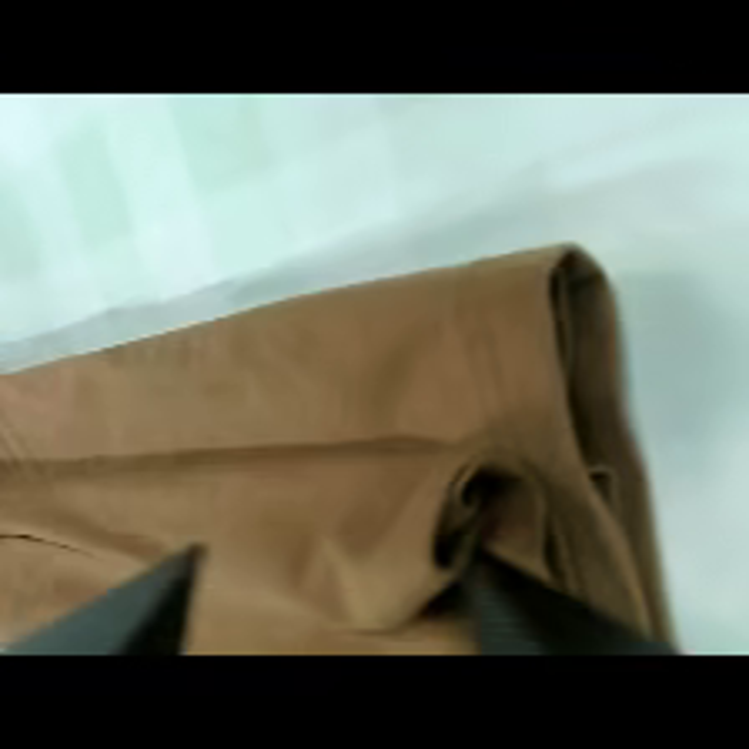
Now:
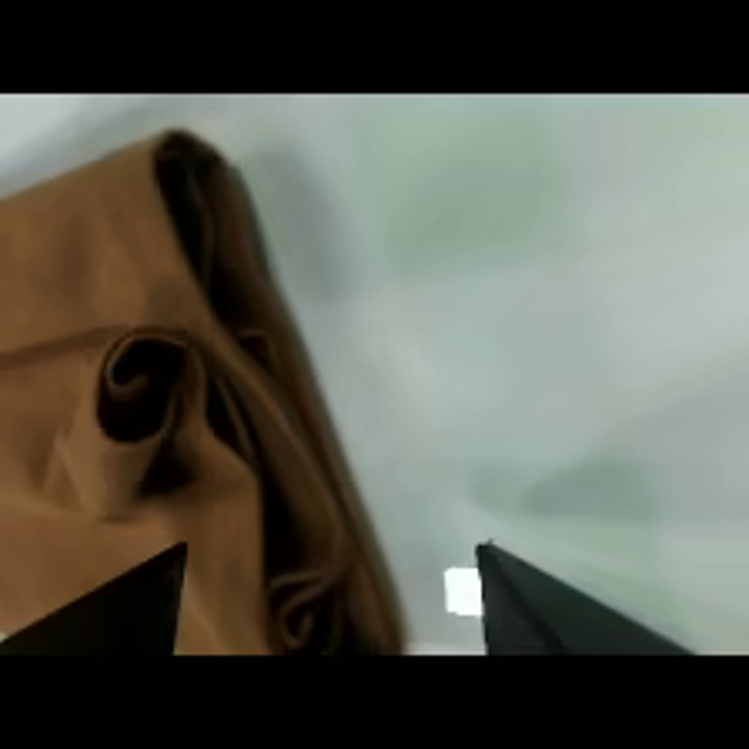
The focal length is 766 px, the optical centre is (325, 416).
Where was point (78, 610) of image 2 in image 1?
on the gripper
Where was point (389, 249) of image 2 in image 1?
[739, 390]
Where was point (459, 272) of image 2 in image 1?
out of view
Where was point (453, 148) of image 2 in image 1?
out of view
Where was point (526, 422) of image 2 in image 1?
out of view
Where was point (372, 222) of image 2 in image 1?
[721, 359]
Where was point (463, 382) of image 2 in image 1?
out of view
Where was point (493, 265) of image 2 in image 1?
out of view
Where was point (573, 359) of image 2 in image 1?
out of view
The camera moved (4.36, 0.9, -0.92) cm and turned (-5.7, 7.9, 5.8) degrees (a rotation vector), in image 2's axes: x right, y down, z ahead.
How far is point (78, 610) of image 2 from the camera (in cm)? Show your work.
Same point in image 1: it moves with the camera, so can't triangulate
Depth by eye ≈ 14.9 cm
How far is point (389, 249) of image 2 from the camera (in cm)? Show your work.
Same point in image 1: (739, 390)
Lens distortion: small
Corrected for the turn = (739, 390) rotated by (5.7, -7.9, -5.8) degrees = (607, 283)
Shift in x = 607 − 389 = 218 px
Pixels from centre = 607 − 325 = 282 px
Depth = (focal length × move right − pixels from centre × move ahead) ÷ shift = (766 × 4.36 − 282 × (-0.92)) ÷ 218 = (3339.76 − (-259.44)) ÷ 218 = 3599.2 ÷ 218 = 16.5 cm
